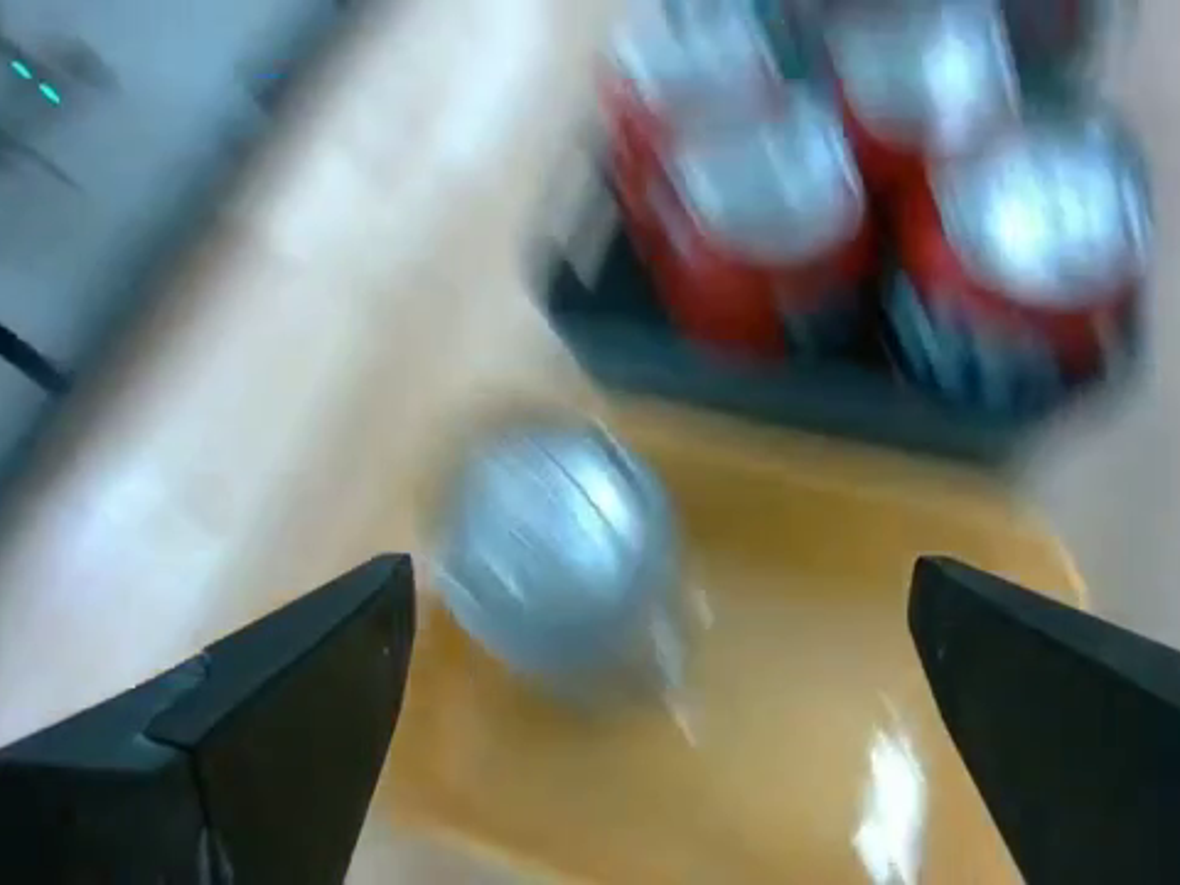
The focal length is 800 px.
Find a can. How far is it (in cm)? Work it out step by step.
Position in the image: (1021, 234)
Edges: (1020, 129), (1020, 406)
Size in pixels = 406 - 129 = 277 px
Physical size ≈ 8.4 cm
Distance from the camera = focal length · physical size / size in pixels = 800 · 8.4 / 277 = 24.3 cm
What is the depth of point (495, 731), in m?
0.30
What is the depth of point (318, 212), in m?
0.46
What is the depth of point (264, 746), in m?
0.07
